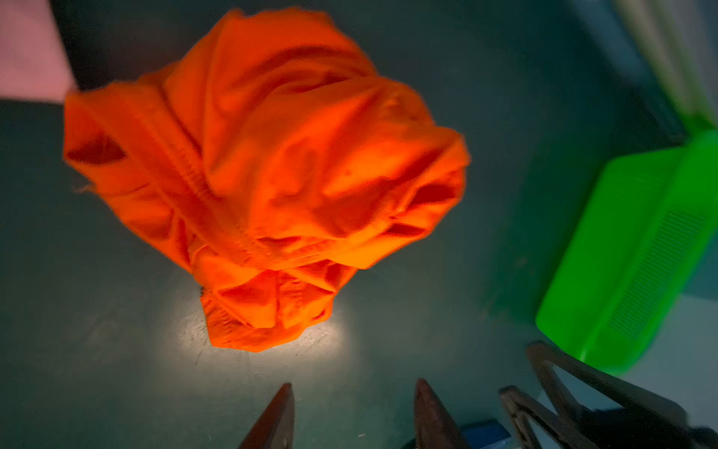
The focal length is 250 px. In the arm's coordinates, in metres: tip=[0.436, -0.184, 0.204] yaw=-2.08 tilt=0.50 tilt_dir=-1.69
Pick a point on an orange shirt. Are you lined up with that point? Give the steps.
Orange shirt: pixel (273, 162)
Spot straight below the gripper: (287, 268)
Gap right in the image ~ -0.006 m
Gap up in the image ~ 0.071 m
Image right, in the arm's axes = (cos(yaw), sin(yaw)) = (cos(-2.08), sin(-2.08)) = (-0.487, -0.873)
Image up, in the arm's axes = (-sin(yaw), cos(yaw)) = (0.873, -0.487)
Move = gap right * image right + gap up * image up = -0.006 * (-0.487, -0.873) + 0.071 * (0.873, -0.487) = (0.065, -0.029) m
Target = tip + move = (0.436, -0.184) + (0.065, -0.029) = (0.501, -0.213) m
Length of the move = sqrt(0.065**2 + (-0.029)**2) = 0.071 m
Lined up (within 0.02 m)? 0.071 >= 0.02, so no
